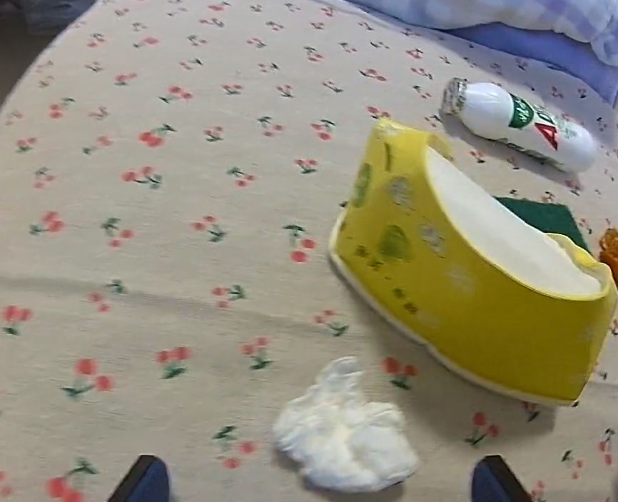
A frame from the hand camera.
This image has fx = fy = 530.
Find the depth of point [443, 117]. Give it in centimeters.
28.1 cm.
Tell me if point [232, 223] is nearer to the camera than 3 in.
No.
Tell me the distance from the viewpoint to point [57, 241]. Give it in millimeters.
169 mm.
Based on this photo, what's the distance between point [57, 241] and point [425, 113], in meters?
0.227 m.
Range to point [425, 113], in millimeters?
277 mm.
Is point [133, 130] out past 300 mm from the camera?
No.
